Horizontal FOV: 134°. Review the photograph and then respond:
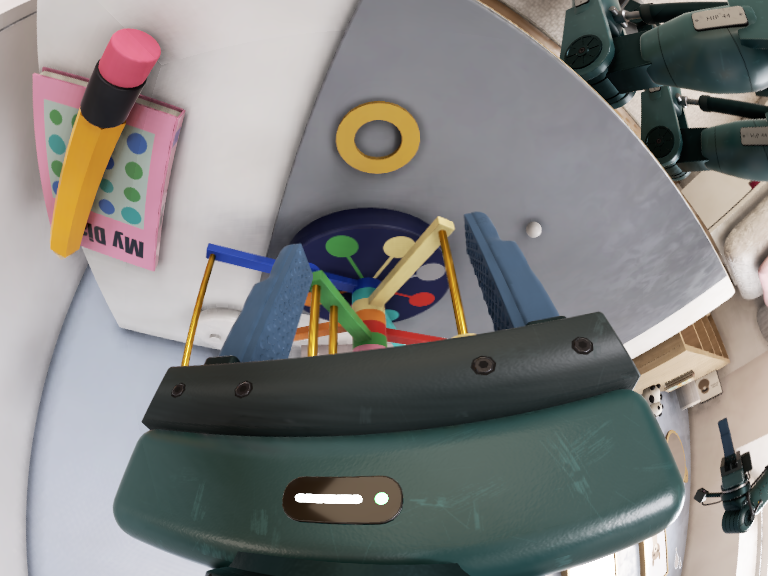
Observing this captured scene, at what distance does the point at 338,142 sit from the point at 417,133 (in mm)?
56

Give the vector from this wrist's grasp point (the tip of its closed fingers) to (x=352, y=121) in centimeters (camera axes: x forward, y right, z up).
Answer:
(5.3, -2.2, 9.4)

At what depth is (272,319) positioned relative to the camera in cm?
11.1

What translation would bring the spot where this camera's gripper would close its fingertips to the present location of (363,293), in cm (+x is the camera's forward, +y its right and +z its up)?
(16.3, -2.0, -2.5)

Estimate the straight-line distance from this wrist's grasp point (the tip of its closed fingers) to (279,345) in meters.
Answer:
0.067

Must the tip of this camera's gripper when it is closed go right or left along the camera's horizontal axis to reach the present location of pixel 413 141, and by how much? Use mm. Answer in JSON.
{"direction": "right", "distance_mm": 21}

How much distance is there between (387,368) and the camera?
0.063 m

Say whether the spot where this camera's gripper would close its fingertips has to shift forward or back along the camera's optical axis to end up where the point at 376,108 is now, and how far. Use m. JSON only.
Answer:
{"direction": "forward", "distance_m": 0.045}

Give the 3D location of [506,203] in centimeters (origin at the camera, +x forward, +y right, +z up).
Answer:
(27.8, 11.1, 7.7)

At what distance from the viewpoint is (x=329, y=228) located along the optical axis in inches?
10.63

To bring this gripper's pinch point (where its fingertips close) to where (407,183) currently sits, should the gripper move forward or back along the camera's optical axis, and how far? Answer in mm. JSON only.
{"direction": "forward", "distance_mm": 106}

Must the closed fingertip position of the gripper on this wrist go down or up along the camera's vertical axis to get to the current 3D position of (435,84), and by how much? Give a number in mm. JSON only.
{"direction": "up", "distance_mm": 114}

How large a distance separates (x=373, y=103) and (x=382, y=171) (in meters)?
0.058

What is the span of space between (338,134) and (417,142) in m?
0.057

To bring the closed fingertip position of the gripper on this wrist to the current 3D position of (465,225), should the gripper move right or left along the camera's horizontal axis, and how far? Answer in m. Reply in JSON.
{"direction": "right", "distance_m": 0.035}

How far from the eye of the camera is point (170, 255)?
1.047 feet

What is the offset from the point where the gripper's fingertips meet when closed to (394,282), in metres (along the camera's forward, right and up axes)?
(0.127, 0.009, -0.015)

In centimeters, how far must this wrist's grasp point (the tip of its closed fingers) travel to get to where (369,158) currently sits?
11.1

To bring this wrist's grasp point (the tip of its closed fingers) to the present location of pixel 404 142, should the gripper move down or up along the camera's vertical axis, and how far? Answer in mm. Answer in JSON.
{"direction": "up", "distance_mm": 85}

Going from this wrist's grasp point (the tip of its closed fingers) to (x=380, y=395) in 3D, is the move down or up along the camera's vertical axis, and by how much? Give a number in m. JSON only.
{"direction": "down", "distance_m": 0.039}
